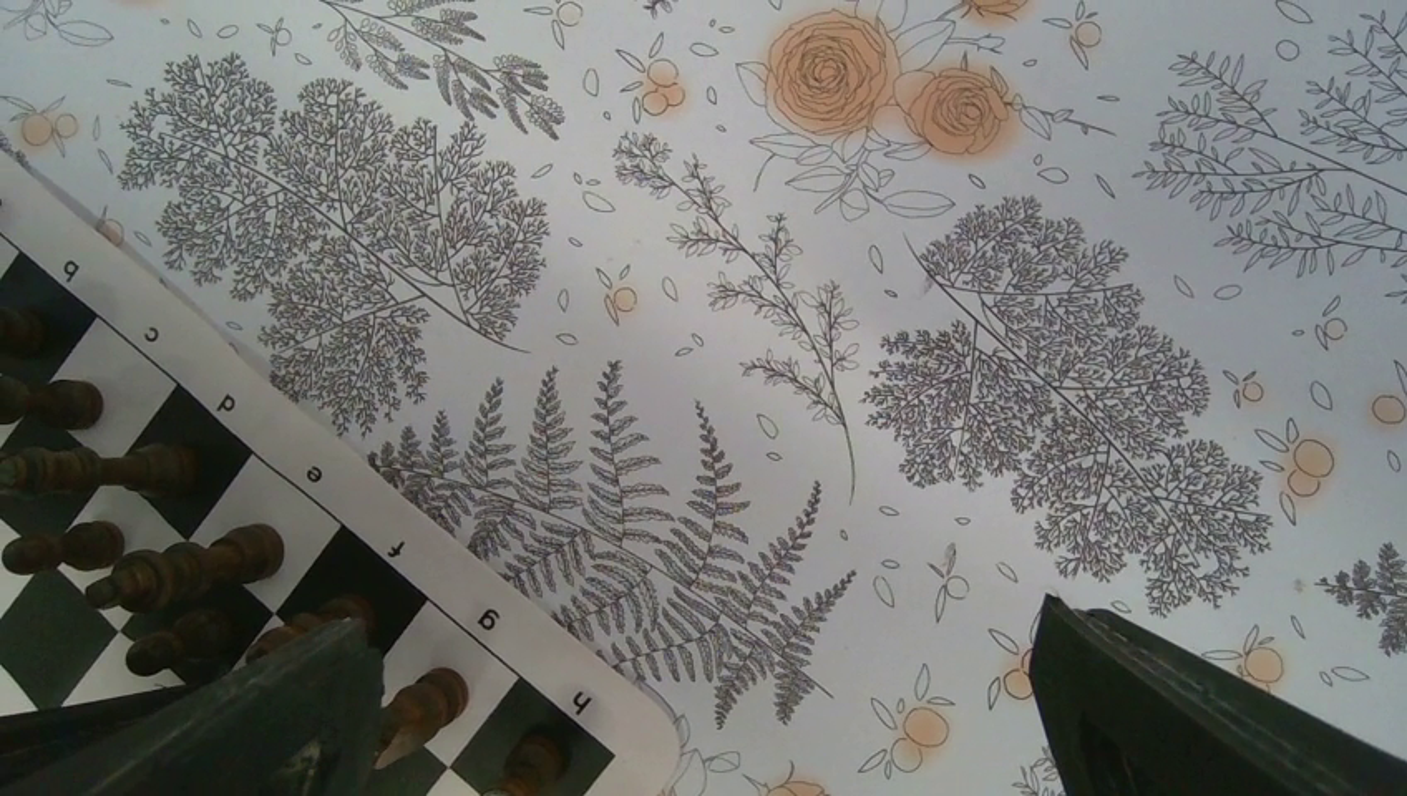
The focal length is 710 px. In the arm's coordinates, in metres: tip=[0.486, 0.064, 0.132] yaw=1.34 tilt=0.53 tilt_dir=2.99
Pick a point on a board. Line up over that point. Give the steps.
Board: pixel (130, 340)
Going straight down, the gripper lands at: (746, 549)
Offset right in the picture: about -0.204 m
Offset up in the picture: about 0.067 m
Picture right, in the arm's axes = (cos(yaw), sin(yaw)) = (cos(1.34), sin(1.34)) = (0.229, 0.973)
Picture up, in the arm's axes = (-sin(yaw), cos(yaw)) = (-0.973, 0.229)
Move = offset right * picture right + offset up * picture up = -0.204 * (0.229, 0.973) + 0.067 * (-0.973, 0.229) = (-0.112, -0.183) m
Goal = tip + move = (0.486, 0.064) + (-0.112, -0.183) = (0.374, -0.119) m
Distance to move = sqrt((-0.112)^2 + (-0.183)^2) = 0.215 m
Lined up to begin with (within 0.02 m)? 0.215 >= 0.02, so no
